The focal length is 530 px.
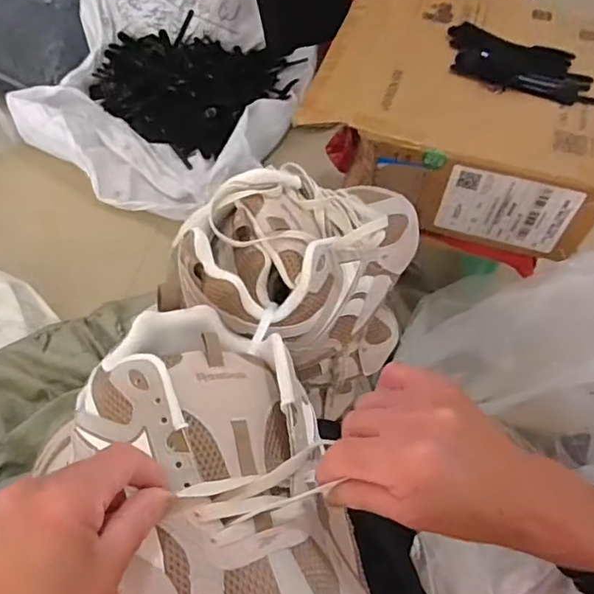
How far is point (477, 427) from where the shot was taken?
24.9 cm

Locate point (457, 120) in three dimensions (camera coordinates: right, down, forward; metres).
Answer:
(0.193, -0.209, 0.669)

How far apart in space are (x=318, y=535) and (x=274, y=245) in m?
0.205

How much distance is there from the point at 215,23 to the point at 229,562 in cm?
120.2

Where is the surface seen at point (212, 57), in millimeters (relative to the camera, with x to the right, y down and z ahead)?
(-179, -494, 1169)

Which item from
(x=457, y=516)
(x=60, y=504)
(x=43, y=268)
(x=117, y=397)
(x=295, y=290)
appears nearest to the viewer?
(x=60, y=504)

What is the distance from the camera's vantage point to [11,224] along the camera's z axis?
1.042 meters

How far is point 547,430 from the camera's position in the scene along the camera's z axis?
76.9 centimetres

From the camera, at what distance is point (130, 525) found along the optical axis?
0.756 feet

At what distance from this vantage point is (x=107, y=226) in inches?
40.63

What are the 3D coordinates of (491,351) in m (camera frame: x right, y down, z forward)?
(0.235, 0.070, 0.646)

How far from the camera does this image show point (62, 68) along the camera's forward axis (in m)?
1.148

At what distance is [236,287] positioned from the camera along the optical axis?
374 mm

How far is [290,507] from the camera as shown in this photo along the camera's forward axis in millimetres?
291

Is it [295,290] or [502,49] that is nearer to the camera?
[295,290]

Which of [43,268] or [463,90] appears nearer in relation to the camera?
[463,90]

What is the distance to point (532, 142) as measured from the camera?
0.649 m

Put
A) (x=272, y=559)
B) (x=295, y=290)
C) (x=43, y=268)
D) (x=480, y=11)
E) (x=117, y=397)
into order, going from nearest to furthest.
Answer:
(x=272, y=559) → (x=117, y=397) → (x=295, y=290) → (x=480, y=11) → (x=43, y=268)

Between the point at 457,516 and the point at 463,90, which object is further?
the point at 463,90

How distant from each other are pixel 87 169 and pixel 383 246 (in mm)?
730

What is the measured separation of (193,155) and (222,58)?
0.720ft

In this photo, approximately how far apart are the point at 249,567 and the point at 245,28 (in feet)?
3.992

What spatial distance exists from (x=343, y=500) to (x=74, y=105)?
108.9 cm
